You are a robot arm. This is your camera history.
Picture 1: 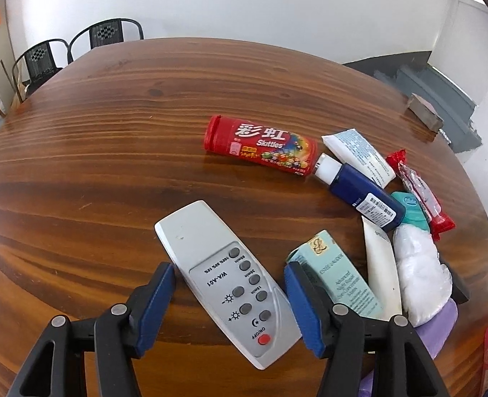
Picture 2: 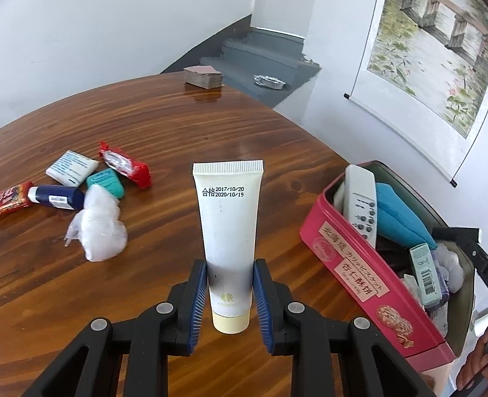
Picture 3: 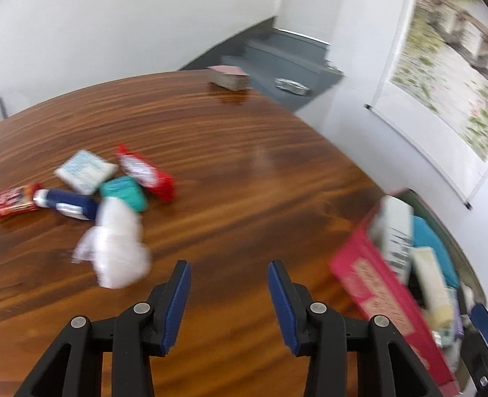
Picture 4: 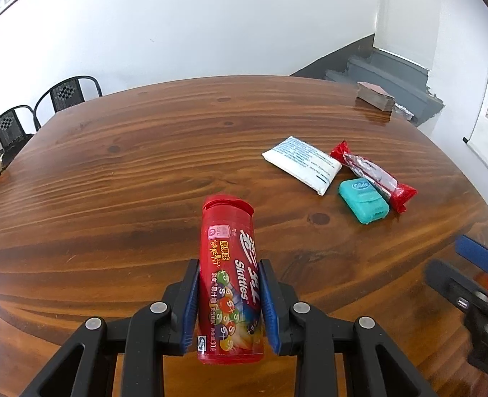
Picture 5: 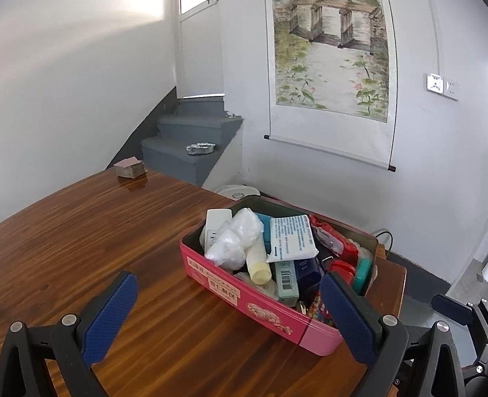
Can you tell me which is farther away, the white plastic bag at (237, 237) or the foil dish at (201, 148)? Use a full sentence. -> Between the white plastic bag at (237, 237) and the foil dish at (201, 148), the greater distance from the camera belongs to the foil dish.
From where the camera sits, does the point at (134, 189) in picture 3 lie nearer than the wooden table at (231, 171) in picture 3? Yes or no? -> yes
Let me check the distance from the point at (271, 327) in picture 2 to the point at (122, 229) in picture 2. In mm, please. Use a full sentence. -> The Euclidean distance from the point at (271, 327) in picture 2 to the point at (122, 229) in picture 2 measures 169 mm.
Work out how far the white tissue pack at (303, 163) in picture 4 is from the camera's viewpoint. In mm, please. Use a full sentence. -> The depth of the white tissue pack at (303, 163) in picture 4 is 221 mm.
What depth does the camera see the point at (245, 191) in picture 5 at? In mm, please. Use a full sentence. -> The z-distance from the camera to the point at (245, 191) in picture 5 is 1517 mm.
